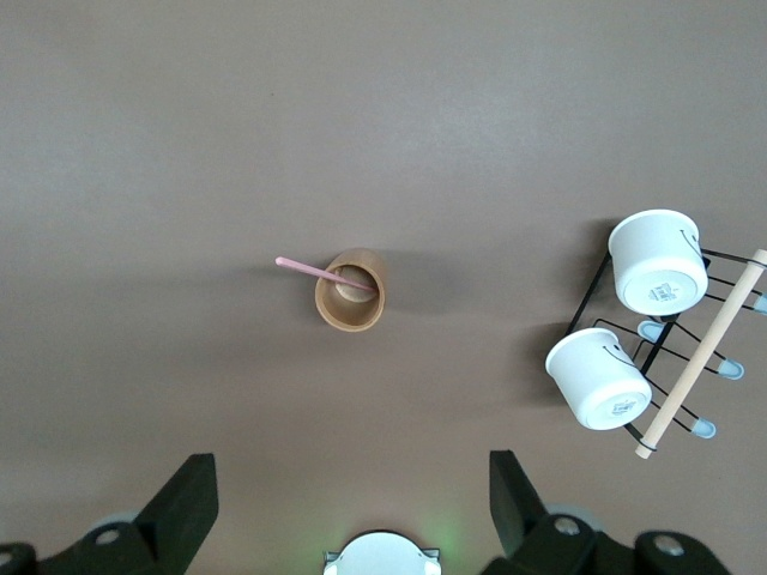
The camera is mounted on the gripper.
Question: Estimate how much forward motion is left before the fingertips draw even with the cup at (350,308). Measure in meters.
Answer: 0.428 m

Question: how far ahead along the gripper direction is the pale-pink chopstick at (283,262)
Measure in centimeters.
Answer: 30.7 cm

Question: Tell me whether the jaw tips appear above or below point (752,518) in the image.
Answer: Above

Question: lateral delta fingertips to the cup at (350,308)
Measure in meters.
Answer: 0.031 m to the left

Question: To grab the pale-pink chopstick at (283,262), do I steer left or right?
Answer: Left

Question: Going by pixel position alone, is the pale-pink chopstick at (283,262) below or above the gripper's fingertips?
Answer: Above

